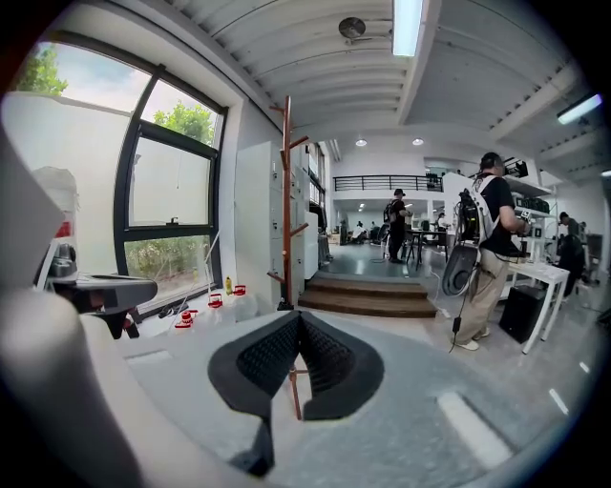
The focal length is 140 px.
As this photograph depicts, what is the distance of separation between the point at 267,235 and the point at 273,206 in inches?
10.69

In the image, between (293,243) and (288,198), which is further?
(293,243)

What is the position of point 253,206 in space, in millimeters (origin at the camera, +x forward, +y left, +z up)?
(1228, 439, 303)

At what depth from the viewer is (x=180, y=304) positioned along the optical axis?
100.8 centimetres

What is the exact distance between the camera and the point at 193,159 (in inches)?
43.84

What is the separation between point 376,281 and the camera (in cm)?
208.9

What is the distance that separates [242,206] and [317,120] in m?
2.02

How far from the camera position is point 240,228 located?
1.30 metres

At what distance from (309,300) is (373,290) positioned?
90.3cm

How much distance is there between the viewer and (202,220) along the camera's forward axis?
4.319ft

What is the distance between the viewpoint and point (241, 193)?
1271 mm

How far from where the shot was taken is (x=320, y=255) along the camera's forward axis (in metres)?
2.69

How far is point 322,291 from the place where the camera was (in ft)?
6.71

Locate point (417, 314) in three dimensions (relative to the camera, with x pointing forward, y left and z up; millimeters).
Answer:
(1344, -1375, -886)

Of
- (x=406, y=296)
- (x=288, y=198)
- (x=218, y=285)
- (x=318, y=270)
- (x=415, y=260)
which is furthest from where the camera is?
(x=415, y=260)

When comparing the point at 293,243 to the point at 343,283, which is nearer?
the point at 293,243

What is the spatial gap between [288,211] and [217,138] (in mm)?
1555

